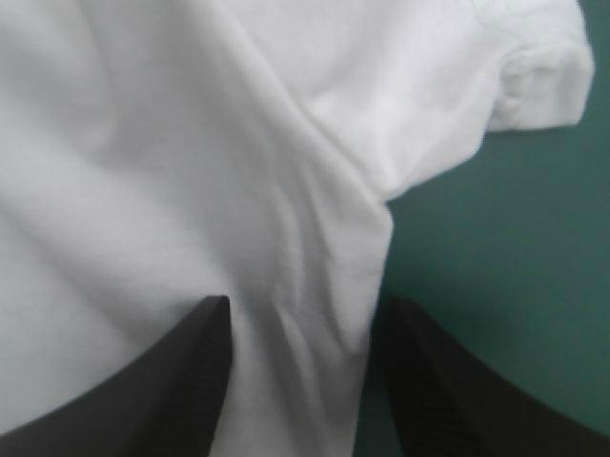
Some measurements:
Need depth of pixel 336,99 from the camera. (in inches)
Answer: Somewhere near 4.6 inches.
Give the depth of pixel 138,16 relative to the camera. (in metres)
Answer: Looks like 0.119 metres.
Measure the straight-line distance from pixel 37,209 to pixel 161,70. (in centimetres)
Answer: Approximately 4.7 centimetres.
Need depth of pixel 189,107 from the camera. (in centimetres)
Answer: Pixel 189,107 sits about 12.0 centimetres away.
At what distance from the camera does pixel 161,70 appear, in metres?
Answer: About 0.120 metres from the camera.
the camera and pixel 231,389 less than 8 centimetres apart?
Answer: no
